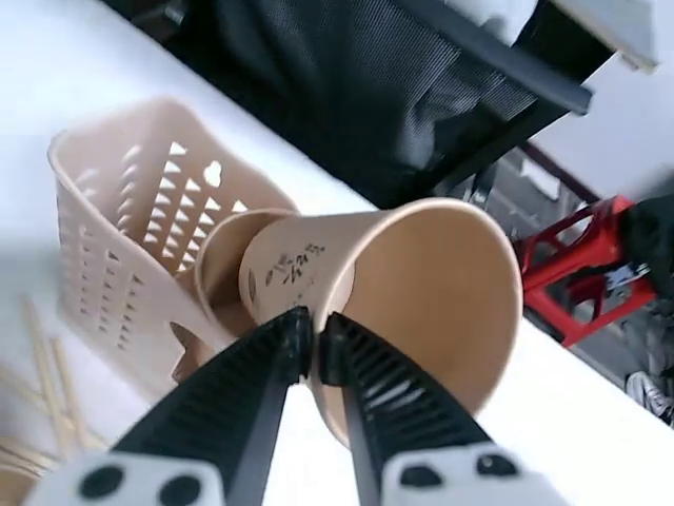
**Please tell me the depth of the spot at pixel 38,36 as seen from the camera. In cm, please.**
It's 41.6 cm away.

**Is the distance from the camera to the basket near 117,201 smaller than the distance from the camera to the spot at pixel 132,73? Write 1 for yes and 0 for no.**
1

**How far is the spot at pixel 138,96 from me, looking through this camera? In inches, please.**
Looks like 16.9 in.

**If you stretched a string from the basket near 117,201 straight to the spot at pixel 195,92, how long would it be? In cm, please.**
Close to 22.0 cm.

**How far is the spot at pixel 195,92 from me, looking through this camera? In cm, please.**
Somewhere near 46.1 cm.

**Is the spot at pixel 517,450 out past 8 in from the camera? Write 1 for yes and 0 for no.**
1

